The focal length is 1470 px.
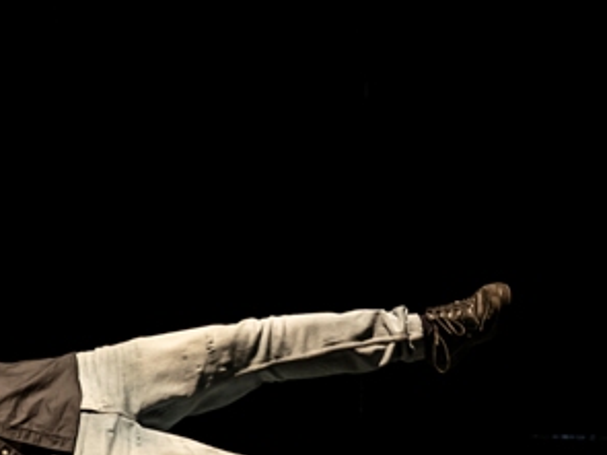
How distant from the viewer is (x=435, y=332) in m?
3.14

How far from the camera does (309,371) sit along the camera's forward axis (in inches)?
125

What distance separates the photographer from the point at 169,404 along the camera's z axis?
10.4 feet

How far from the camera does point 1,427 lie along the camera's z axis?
3029 millimetres

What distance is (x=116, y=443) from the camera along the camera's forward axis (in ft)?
10.1

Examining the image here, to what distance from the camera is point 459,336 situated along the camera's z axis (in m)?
3.14
